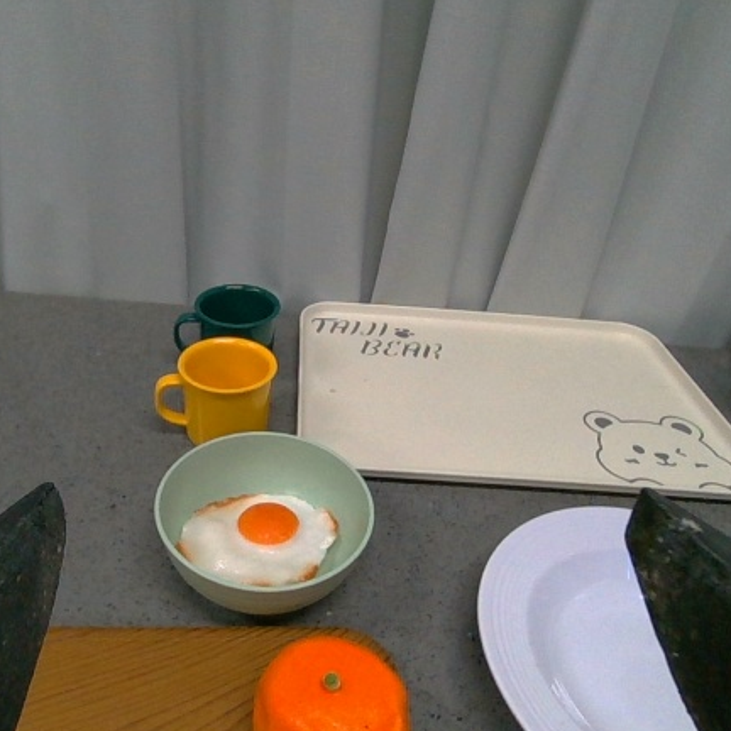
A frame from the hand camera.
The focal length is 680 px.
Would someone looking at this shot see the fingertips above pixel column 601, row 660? yes
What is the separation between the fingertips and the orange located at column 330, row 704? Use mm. 231 mm
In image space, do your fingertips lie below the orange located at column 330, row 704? no
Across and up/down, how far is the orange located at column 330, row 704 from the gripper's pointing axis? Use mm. 13 mm to the right, 204 mm down
